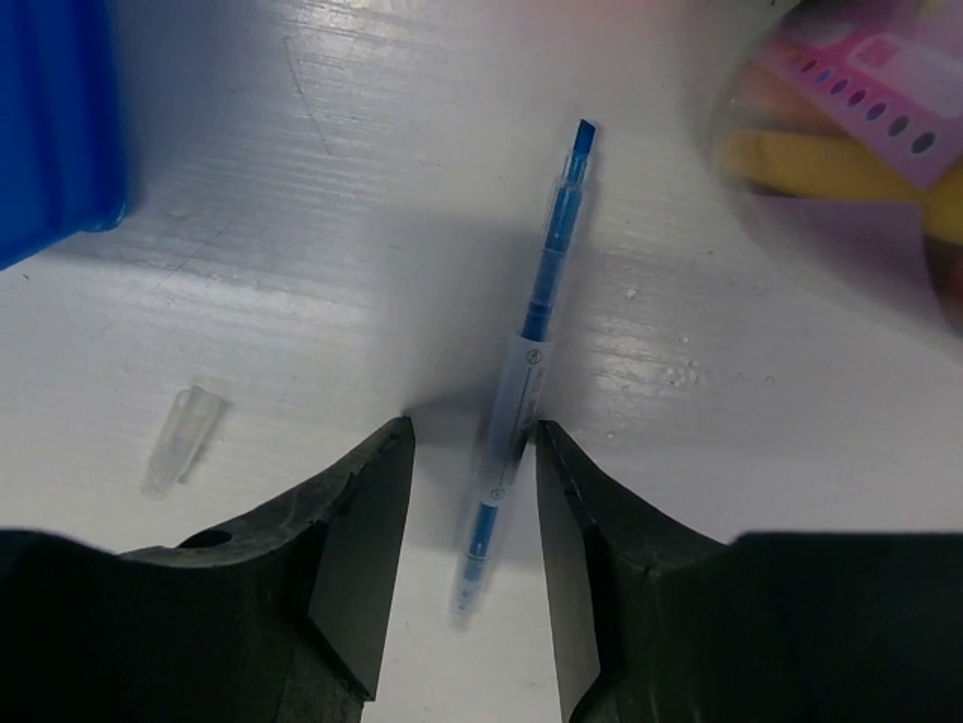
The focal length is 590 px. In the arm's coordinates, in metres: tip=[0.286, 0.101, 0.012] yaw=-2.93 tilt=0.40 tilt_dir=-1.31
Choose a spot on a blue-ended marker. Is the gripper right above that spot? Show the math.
Blue-ended marker: pixel (527, 365)
Going straight down, the gripper lands at: (471, 429)
Offset right in the image ≈ 0.013 m
Offset up in the image ≈ 0.020 m
Image right, in the arm's axes = (cos(yaw), sin(yaw)) = (cos(-2.93), sin(-2.93)) = (-0.978, -0.210)
Image up, in the arm's axes = (-sin(yaw), cos(yaw)) = (0.210, -0.978)
Move = offset right × image right + offset up × image up = 0.013 × (-0.978, -0.210) + 0.020 × (0.210, -0.978) = (-0.009, -0.022) m
New position = tip + move = (0.286, 0.101) + (-0.009, -0.022) = (0.277, 0.079) m
Distance to move = √((-0.009)² + (-0.022)²) = 0.024 m
Lined up (within 0.02 m)? 0.024 ≥ 0.02, so no
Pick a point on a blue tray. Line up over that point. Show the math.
Blue tray: pixel (62, 136)
Going straight down, the gripper lands at: (471, 429)
Offset right in the image ≈ -0.069 m
Offset up in the image ≈ 0.073 m
Image right, in the arm's axes = (cos(yaw), sin(yaw)) = (cos(-2.93), sin(-2.93)) = (-0.978, -0.210)
Image up, in the arm's axes = (-sin(yaw), cos(yaw)) = (0.210, -0.978)
Move = offset right × image right + offset up × image up = -0.069 × (-0.978, -0.210) + 0.073 × (0.210, -0.978) = (0.083, -0.057) m
New position = tip + move = (0.286, 0.101) + (0.083, -0.057) = (0.369, 0.044) m
Distance to move = √(0.083² + (-0.057)²) = 0.101 m
Lined up before the move (within 0.02 m)? 0.101 ≥ 0.02, so no
